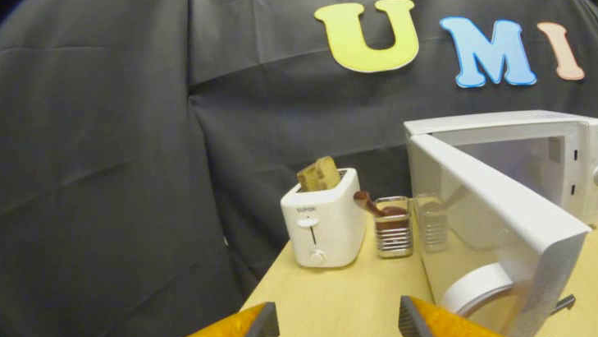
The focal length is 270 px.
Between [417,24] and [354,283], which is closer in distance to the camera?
[354,283]

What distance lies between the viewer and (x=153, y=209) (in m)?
0.67

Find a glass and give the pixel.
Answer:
(432, 219)

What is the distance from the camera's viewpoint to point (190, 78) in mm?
843

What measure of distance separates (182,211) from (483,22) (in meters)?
1.30

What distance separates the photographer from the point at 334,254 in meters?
0.50

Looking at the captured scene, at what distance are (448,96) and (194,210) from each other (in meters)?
0.94

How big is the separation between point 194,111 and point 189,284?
0.65 m

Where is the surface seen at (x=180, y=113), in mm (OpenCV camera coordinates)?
(-396, -209, 793)

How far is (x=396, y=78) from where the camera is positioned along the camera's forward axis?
77.5cm

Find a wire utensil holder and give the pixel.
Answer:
(391, 229)

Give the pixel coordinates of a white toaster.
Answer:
(317,223)

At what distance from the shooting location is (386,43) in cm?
76.7

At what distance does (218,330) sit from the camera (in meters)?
0.10

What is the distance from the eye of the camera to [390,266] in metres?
0.47

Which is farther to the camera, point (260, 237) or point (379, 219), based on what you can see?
point (260, 237)

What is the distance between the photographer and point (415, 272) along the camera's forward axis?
16.64 inches

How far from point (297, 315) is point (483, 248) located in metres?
0.35

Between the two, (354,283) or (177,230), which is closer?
(354,283)

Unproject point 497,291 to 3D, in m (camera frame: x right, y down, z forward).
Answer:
(0.114, 0.080, 0.103)

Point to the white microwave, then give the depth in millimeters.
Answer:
(551, 145), 342 millimeters
